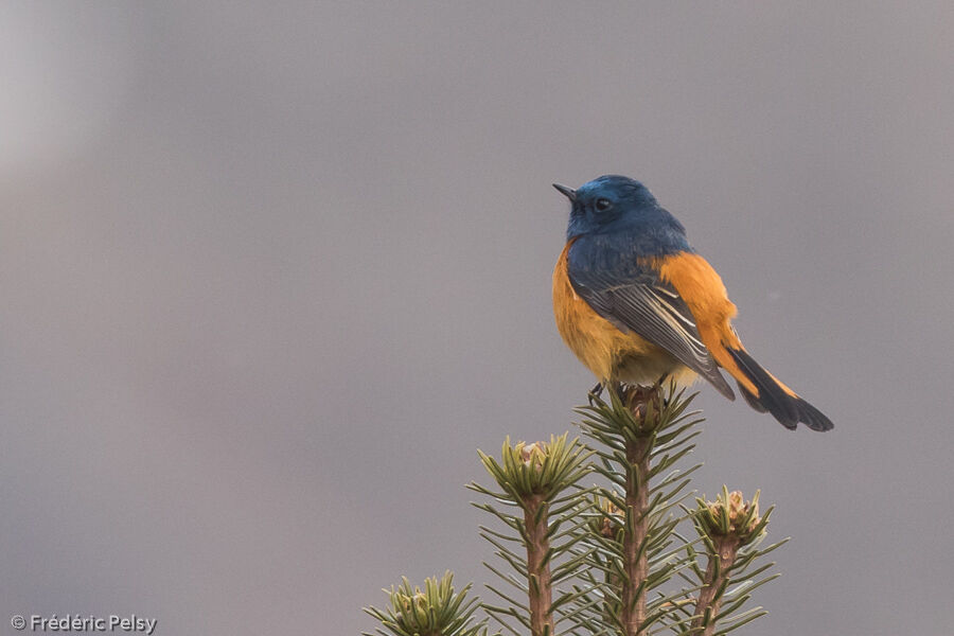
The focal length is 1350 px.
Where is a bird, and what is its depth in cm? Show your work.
Pixel: (653, 302)
Edges: (553, 186), (829, 429)
Size in pixels = sqrt((829 - 553)^2 + (429 - 186)^2) = 368 px
Real size: about 13.6 cm
Distance = focal length * real size / size in pixels = 1350 * 13.6 / 368 = 49.9 cm
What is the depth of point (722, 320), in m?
0.493
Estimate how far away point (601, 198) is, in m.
0.549
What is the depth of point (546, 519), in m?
0.351
